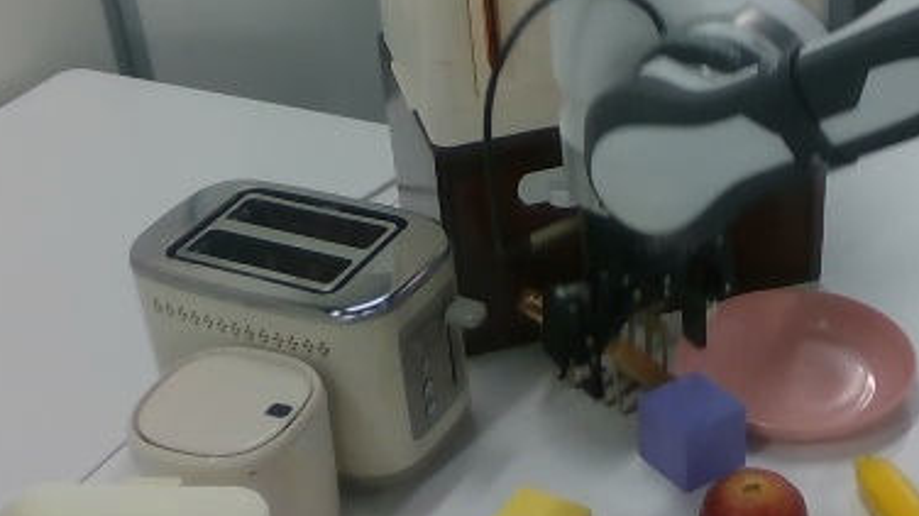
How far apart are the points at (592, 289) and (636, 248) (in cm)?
5.4
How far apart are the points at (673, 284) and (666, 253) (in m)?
0.053
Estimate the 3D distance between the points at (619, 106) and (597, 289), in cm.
23.6
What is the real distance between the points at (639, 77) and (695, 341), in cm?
33.4
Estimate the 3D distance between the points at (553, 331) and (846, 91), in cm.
35.7
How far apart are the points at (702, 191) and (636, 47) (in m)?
0.131
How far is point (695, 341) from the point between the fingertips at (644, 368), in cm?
4.4
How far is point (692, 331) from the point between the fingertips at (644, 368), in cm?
4.6
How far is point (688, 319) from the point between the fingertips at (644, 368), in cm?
4.9
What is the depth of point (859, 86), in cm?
71.7
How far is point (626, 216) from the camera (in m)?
0.821
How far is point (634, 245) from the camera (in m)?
0.979
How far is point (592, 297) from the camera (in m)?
1.019
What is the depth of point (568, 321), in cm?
101.2
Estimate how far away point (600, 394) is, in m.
1.068
